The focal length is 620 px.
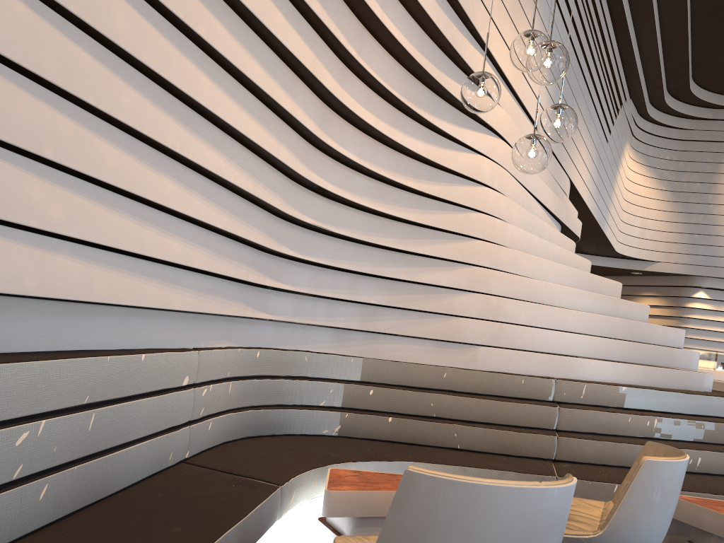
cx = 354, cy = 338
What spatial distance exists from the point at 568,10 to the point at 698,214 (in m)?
6.73

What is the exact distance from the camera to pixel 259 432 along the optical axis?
371 cm

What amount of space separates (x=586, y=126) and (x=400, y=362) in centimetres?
426

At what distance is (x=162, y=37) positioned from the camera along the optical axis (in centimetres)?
191

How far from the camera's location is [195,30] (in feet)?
6.54

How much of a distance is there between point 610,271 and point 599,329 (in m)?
7.48

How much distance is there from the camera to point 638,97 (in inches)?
389

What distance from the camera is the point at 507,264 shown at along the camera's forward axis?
4.46 metres

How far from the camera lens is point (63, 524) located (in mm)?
1977

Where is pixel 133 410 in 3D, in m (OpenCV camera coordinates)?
(-0.84, 0.27, 2.37)

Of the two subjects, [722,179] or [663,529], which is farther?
[722,179]

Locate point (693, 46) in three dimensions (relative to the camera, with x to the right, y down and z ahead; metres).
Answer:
(4.97, -4.29, 9.13)

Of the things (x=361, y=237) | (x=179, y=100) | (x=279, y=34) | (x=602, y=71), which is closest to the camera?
(x=179, y=100)

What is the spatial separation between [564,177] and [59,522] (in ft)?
18.5

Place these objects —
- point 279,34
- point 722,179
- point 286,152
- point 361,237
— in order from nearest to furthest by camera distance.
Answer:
point 279,34 < point 286,152 < point 361,237 < point 722,179

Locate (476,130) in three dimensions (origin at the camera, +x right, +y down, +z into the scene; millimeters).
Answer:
(787, -1351, 4040)

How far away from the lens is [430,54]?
11.1ft

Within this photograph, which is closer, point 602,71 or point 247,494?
point 247,494

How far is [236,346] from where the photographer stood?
3.48 m

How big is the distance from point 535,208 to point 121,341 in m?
3.89

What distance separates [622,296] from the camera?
488 inches

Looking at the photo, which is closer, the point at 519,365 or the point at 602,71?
the point at 519,365

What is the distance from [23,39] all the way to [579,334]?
4.67m
